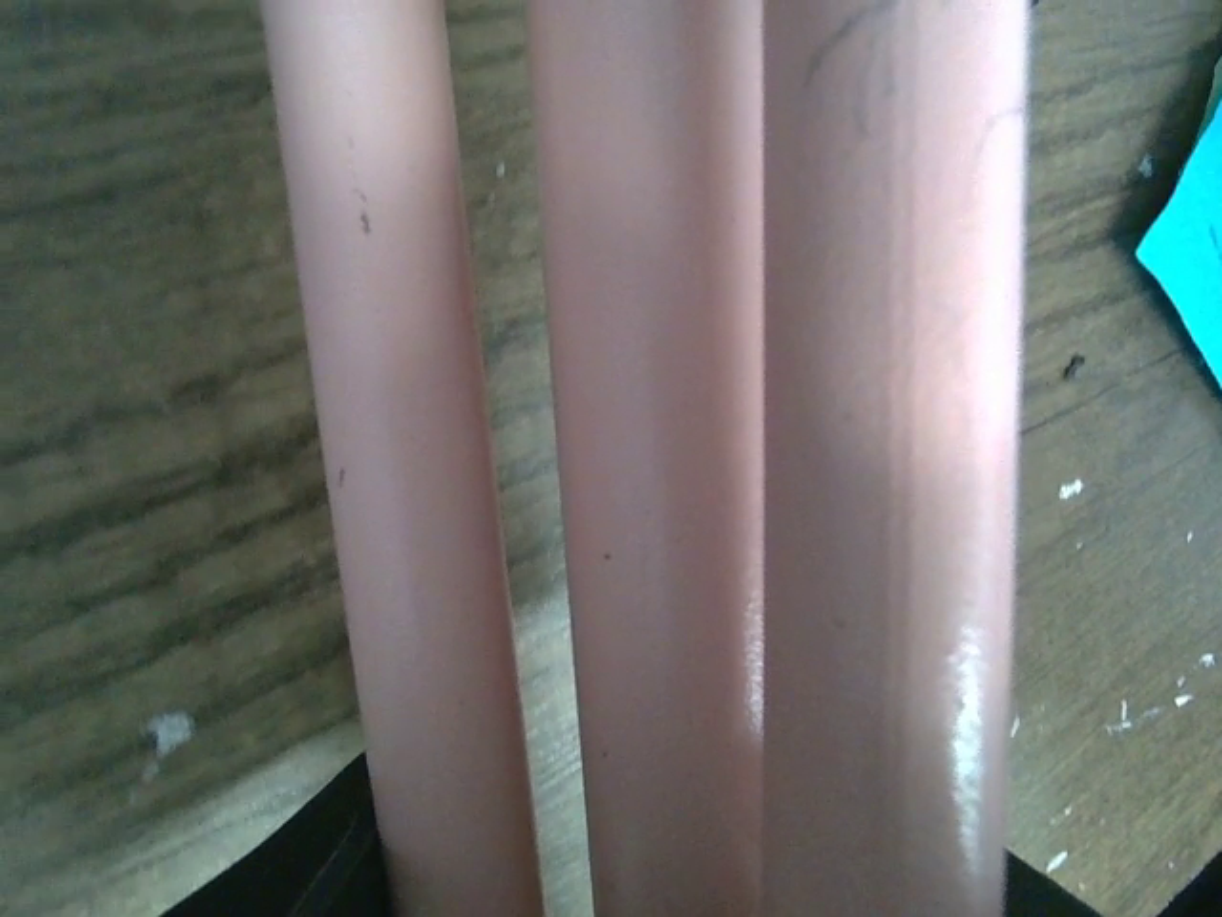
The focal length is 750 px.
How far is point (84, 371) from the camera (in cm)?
8.8
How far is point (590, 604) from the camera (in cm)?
5.7
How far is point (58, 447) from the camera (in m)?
0.09
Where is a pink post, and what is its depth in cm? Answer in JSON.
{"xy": [892, 100], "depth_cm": 4.1}
